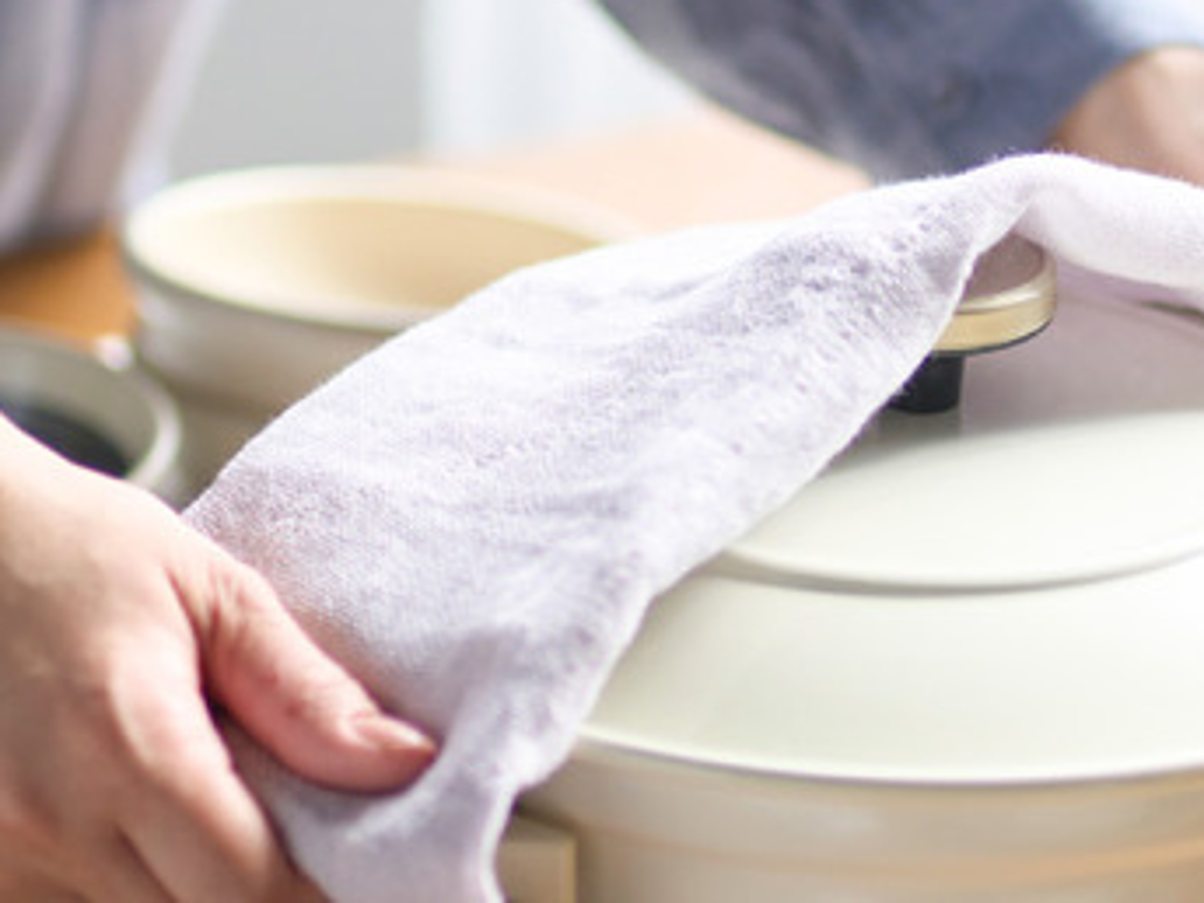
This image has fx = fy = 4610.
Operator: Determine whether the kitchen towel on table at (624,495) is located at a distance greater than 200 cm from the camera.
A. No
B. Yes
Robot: A. No
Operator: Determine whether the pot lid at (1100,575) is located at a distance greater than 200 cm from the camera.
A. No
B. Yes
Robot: A. No
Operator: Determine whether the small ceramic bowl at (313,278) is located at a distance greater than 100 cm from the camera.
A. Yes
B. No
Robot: A. Yes
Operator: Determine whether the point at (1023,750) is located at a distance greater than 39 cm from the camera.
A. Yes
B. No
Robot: A. Yes
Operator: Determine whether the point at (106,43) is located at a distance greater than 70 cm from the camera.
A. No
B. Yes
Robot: B. Yes
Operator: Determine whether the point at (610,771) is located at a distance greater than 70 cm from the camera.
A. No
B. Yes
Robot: B. Yes
